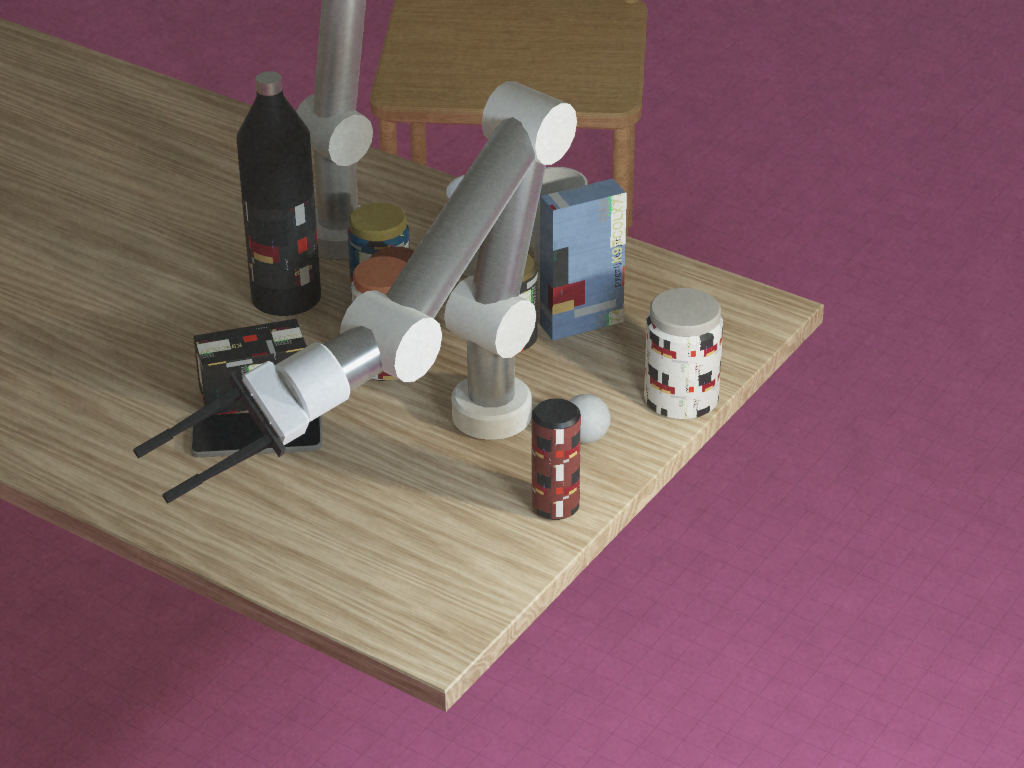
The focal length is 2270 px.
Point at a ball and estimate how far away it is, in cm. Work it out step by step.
Pixel: (592, 417)
Edge pixels: (585, 394), (598, 439)
Size in the image = √((598 − 585)² + (439 − 394)²) = 47 px
Physical size ≈ 5.3 cm
Depth = focal length × physical size / size in the image = 2270 × 5.3 / 47 = 256.0 cm
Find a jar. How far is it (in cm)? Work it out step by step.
Pixel: (683, 353)
Edge pixels: (681, 419), (685, 288)
Size in the image = √((685 − 681)² + (419 − 288)²) = 131 px
Physical size ≈ 15.2 cm
Depth = focal length × physical size / size in the image = 2270 × 15.2 / 131 = 263.4 cm
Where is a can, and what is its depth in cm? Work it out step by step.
Pixel: (556, 458)
Edge pixels: (556, 398), (556, 519)
Size in the image = 519 − 398 = 121 px
Physical size ≈ 13.9 cm
Depth = focal length × physical size / size in the image = 2270 × 13.9 / 121 = 260.8 cm
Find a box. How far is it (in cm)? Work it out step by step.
Pixel: (582, 258)
Edge pixels: (540, 259), (624, 259)
Size in the image = 624 − 540 = 84 px
Physical size ≈ 10.4 cm
Depth = focal length × physical size / size in the image = 2270 × 10.4 / 84 = 281.0 cm
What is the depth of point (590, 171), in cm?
435.1
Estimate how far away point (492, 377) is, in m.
2.577
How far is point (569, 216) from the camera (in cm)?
267.0
